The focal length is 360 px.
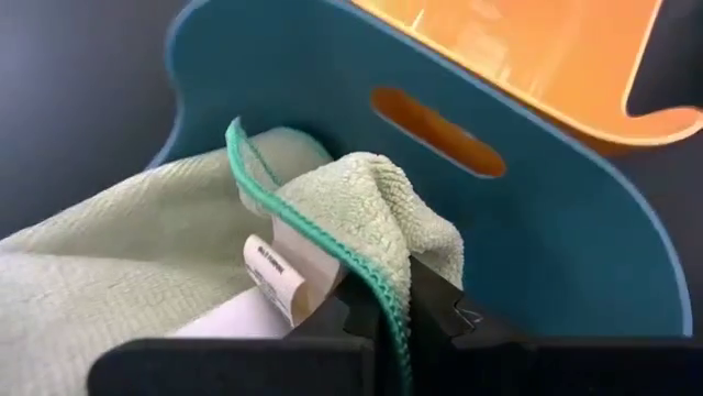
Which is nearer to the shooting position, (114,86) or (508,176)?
(508,176)

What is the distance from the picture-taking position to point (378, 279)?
0.08 meters

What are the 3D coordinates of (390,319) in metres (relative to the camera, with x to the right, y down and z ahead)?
(0.008, 0.025, 0.076)

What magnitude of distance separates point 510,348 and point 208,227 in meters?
0.14

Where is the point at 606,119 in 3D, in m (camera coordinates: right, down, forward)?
(0.127, -0.041, 0.177)

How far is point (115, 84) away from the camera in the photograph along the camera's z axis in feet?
0.75

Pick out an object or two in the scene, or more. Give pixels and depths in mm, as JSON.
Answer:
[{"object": "pale green towel", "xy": [165, 264], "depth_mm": 150}]

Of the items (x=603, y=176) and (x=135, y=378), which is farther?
(x=603, y=176)

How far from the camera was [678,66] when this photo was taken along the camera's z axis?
302 millimetres

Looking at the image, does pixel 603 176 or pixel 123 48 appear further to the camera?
pixel 123 48

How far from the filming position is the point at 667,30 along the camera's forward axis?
12.28 inches

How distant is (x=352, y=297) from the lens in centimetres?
7.3

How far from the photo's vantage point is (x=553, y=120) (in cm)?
12.4

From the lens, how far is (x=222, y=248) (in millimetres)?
152

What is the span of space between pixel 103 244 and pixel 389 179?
0.12 metres

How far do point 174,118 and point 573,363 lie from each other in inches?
9.75

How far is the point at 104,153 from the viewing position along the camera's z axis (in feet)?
0.71

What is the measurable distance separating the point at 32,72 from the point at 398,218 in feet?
0.85
